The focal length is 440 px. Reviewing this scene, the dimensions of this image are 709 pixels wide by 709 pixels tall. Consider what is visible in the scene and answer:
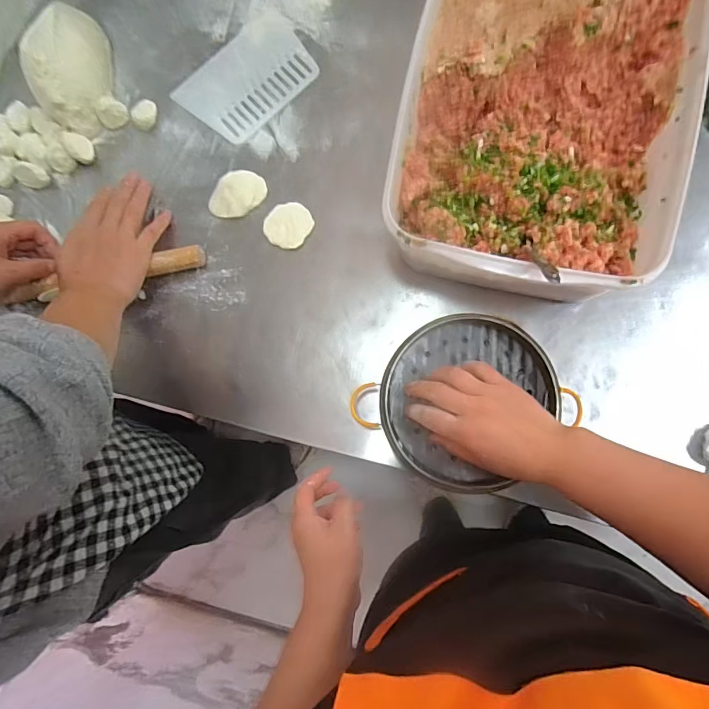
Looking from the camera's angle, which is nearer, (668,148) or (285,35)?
(668,148)

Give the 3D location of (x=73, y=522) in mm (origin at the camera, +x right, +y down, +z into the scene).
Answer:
(-250, 151, 398)

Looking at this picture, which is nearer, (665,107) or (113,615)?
(665,107)

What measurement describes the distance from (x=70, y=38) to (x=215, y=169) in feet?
0.722

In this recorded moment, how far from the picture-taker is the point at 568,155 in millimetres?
448

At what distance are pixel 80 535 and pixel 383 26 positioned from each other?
0.650 m

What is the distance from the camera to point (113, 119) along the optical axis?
0.568 m

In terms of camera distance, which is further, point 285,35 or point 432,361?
point 285,35

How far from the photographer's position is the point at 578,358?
456 mm

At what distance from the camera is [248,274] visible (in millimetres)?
526

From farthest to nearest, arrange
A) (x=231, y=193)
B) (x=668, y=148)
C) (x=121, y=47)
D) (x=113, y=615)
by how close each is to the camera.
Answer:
(x=113, y=615)
(x=121, y=47)
(x=231, y=193)
(x=668, y=148)

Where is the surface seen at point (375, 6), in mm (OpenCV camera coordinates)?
(28, -437, 563)

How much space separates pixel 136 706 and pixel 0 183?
884mm

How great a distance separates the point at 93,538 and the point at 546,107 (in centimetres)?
63.2

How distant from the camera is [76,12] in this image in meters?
0.559

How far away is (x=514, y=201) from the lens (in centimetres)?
42.4

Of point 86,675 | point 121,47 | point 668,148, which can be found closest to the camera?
point 668,148

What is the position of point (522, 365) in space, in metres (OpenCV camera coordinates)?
(0.171, 0.012, 0.436)

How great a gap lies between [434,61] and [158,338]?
42.9cm

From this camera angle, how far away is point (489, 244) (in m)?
0.436

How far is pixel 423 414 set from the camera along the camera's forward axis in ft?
1.306

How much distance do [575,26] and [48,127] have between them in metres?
0.618

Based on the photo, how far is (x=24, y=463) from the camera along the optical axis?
0.271 m
